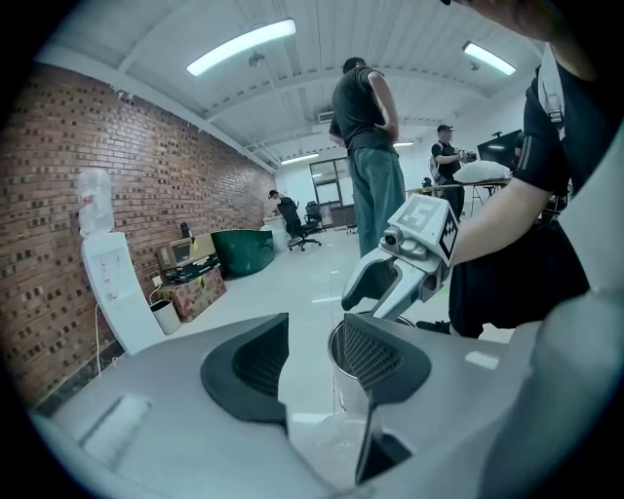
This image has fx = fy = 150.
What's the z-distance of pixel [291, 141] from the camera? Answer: From the viewpoint of this photo, pixel [291, 141] is 343 cm away.
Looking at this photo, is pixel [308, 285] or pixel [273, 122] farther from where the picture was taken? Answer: In this photo, of pixel [308, 285] and pixel [273, 122], the more distant one is pixel [273, 122].
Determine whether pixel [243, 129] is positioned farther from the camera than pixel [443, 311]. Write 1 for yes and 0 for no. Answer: 1
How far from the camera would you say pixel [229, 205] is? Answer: The photo places pixel [229, 205] at a depth of 241 cm.
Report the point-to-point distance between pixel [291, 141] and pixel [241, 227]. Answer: The distance from pixel [291, 141] to pixel [241, 227] is 265 cm.
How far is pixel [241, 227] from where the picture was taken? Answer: Measured from the camera, pixel [241, 227] is 269 cm away.
